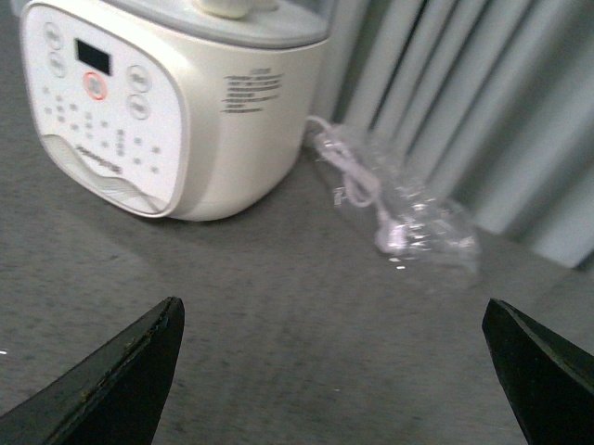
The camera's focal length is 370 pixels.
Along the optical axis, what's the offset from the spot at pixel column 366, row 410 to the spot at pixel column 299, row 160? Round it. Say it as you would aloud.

Twenty-four centimetres

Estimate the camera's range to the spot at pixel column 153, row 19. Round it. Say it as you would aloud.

Twenty-two centimetres

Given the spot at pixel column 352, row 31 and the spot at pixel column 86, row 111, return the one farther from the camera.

The spot at pixel column 352, row 31

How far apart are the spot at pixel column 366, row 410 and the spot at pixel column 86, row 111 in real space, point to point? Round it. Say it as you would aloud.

Twenty-nine centimetres

